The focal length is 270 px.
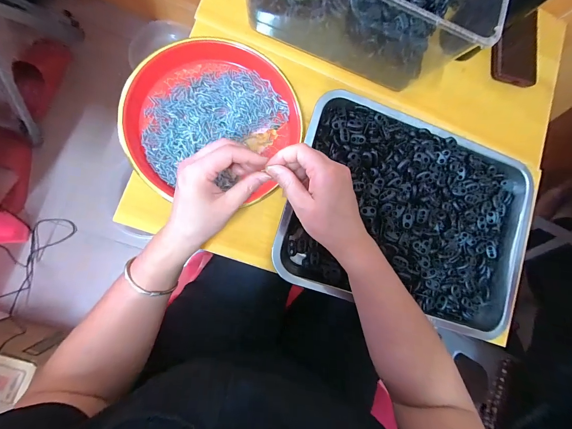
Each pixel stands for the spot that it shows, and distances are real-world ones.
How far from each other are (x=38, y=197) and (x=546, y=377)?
145.2 cm

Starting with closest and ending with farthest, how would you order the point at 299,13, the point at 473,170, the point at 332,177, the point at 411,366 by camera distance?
the point at 332,177 < the point at 411,366 < the point at 299,13 < the point at 473,170

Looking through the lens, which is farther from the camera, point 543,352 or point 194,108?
point 543,352

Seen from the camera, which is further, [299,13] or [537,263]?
[537,263]

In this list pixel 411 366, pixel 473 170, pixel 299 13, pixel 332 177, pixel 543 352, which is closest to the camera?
pixel 332 177

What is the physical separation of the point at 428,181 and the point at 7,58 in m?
1.23

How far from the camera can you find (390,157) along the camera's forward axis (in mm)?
372

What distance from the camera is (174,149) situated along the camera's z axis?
1.138 feet

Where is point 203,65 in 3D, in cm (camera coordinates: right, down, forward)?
(-11.4, -20.7, 37.9)

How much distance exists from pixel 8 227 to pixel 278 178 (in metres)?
0.87

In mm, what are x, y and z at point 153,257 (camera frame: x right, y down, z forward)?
(-129, 42, 266)

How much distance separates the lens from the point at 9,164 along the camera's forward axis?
0.76 meters

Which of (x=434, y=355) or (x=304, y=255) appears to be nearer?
(x=434, y=355)

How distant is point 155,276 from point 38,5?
1.14 metres

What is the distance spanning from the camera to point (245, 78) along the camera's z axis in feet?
1.25

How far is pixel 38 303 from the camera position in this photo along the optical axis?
0.76 metres

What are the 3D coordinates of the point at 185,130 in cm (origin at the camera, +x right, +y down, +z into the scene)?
(-13.0, -10.9, 35.2)

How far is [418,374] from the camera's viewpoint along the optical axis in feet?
0.90

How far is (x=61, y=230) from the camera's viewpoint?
0.78m

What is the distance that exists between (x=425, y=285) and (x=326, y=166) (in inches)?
9.68

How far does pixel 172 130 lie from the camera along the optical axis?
351 mm

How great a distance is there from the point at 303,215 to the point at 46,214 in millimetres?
870

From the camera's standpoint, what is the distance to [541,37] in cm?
50.4
